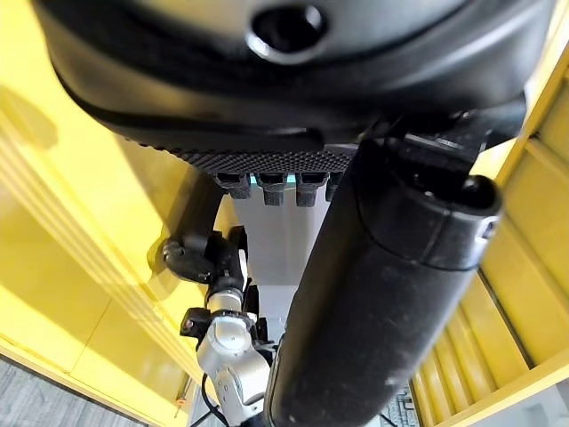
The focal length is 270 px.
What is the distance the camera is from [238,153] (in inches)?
3.41

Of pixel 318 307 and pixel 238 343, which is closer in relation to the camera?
pixel 318 307

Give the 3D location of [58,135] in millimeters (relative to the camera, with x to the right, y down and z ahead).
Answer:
(-175, -65, 196)

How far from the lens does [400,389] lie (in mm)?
87

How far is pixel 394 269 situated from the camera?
0.068 metres

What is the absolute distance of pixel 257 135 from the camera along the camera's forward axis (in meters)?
0.065

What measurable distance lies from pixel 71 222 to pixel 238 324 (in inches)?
8.27

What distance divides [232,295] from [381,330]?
0.326 m

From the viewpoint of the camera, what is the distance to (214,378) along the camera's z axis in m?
0.327

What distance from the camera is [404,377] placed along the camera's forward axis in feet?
0.277

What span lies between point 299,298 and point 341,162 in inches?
1.78

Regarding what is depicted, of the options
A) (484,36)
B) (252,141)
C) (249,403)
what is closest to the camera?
(484,36)

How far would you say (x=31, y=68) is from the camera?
174 mm

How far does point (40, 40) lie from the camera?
17.7cm

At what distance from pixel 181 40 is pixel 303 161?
0.138ft

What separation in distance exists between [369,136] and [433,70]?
1.7cm

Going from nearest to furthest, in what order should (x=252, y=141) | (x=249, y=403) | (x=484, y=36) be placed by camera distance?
(x=484, y=36) → (x=252, y=141) → (x=249, y=403)

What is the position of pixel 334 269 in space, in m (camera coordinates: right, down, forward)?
(0.010, 0.013, 0.073)

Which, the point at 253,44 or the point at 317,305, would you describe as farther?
the point at 317,305

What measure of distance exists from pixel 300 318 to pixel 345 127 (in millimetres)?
61

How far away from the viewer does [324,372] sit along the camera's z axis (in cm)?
8.4

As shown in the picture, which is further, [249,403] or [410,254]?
[249,403]

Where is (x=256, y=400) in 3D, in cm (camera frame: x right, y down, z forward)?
(-4.6, 19.8, 30.2)
